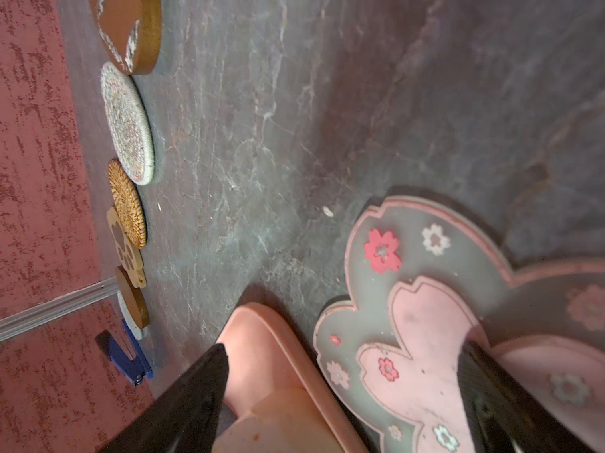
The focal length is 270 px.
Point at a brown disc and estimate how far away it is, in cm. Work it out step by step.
Pixel: (122, 186)
Edge pixels: (115, 159), (139, 248)
Span in the image = √((139 - 115)² + (248 - 159)²) = 92 px
Physical span ≈ 10.5 cm
Depth = focal length × physical span / span in the image = 270 × 10.5 / 92 = 30.8 cm
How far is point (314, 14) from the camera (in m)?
0.102
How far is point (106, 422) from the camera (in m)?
0.648
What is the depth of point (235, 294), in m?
0.212
